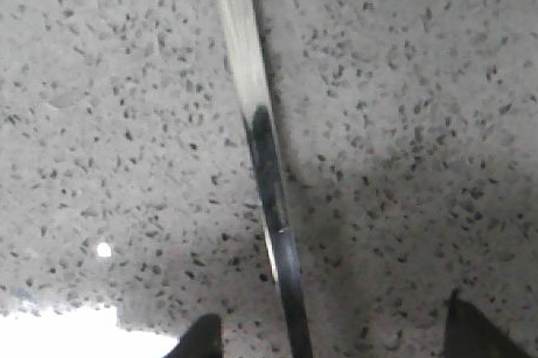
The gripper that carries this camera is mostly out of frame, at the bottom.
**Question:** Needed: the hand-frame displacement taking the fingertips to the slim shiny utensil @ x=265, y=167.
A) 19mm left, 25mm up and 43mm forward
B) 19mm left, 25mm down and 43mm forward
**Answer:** A

